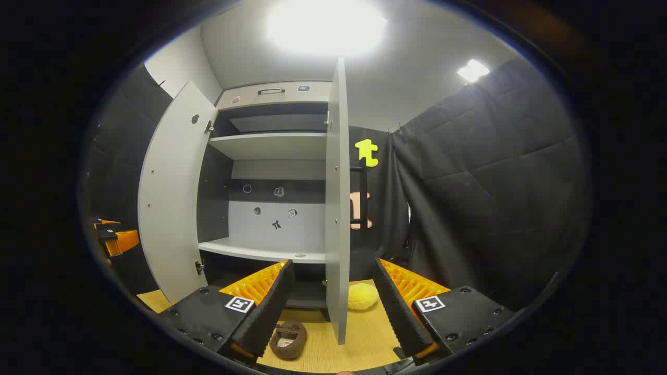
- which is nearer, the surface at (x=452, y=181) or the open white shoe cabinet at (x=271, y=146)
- The open white shoe cabinet at (x=271, y=146)
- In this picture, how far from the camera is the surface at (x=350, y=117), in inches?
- ~52.2 in
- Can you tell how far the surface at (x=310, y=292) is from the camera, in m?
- ~0.501 m
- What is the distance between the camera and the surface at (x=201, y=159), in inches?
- ~18.0 in
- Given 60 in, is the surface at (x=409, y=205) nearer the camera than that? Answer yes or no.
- Yes
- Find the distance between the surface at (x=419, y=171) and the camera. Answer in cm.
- ~100.3 cm
